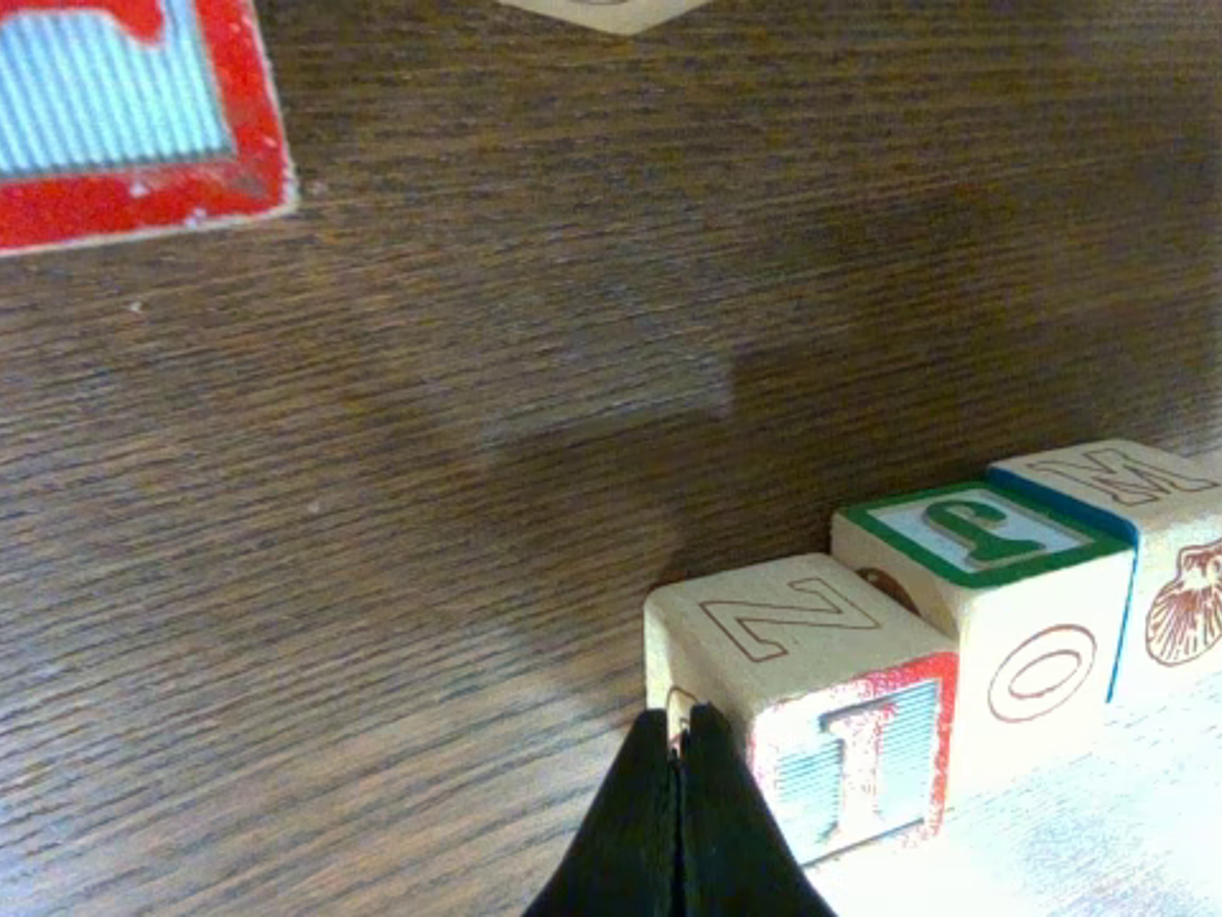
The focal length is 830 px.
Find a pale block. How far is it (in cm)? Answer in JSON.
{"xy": [782, 645], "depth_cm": 9.9}
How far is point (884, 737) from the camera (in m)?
0.097
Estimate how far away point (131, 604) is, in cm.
8.9
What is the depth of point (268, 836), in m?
0.102
